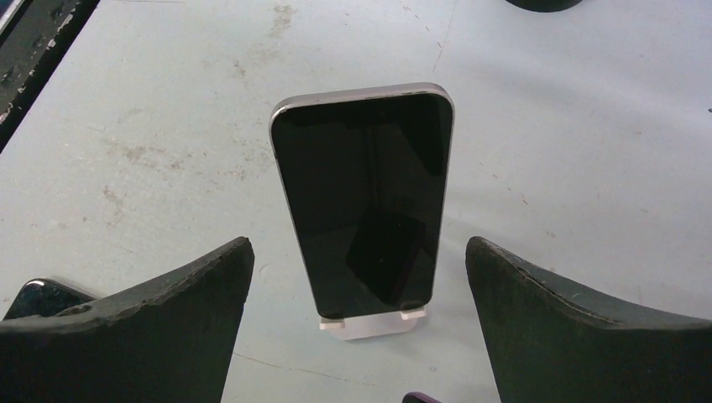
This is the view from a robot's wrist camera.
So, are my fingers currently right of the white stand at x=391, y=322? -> No.
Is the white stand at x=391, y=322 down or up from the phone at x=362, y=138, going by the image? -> Down.
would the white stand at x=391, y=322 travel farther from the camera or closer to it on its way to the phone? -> Closer.
